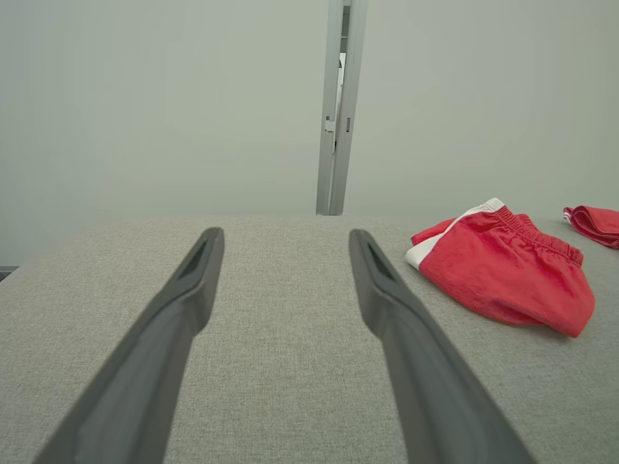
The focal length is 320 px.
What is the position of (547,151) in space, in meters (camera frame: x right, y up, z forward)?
(0.634, 0.215, 0.881)

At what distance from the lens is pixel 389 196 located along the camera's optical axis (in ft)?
2.911

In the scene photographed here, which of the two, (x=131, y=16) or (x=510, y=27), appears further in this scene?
(x=510, y=27)

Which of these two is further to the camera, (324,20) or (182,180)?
(182,180)

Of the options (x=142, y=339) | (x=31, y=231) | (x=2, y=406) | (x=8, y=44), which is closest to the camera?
(x=142, y=339)

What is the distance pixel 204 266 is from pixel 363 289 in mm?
47

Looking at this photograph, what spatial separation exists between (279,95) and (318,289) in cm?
55.3

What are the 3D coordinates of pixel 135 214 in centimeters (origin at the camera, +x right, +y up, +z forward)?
(-48.1, 4.7, 81.9)

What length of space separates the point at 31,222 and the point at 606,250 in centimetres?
125.7

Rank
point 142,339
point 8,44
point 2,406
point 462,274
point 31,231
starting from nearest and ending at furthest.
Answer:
point 142,339 → point 2,406 → point 462,274 → point 8,44 → point 31,231

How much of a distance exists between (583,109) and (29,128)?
4.600 ft

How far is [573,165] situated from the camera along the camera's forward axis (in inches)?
35.81

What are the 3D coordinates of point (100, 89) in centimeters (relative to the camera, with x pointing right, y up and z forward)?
(-48.7, 33.6, 66.9)

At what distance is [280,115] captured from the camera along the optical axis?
0.757 meters

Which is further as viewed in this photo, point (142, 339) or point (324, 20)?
point (324, 20)

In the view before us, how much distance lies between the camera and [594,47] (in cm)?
77.0

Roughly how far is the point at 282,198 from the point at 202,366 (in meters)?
0.631

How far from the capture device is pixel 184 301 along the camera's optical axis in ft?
0.239

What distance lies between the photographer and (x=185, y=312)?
7.3 cm

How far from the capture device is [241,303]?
0.325m

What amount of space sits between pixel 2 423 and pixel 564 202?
4.068ft

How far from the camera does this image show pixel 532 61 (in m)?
0.770

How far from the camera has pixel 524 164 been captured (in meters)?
0.889
